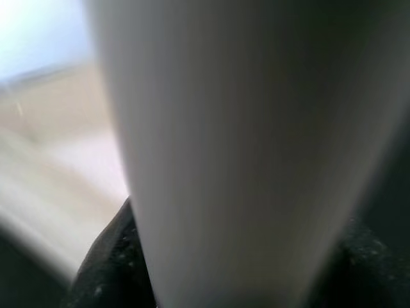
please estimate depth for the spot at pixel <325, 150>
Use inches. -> It's roughly 3.2 in from the lens.
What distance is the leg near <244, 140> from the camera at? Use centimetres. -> Looks like 5.2 cm.
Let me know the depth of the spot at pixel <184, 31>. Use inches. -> Somewhere near 1.8 in.
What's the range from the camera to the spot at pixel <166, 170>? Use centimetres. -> 6.4 cm or so.
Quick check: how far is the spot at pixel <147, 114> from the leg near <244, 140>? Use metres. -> Just about 0.031 m.
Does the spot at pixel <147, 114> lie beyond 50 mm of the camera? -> Yes
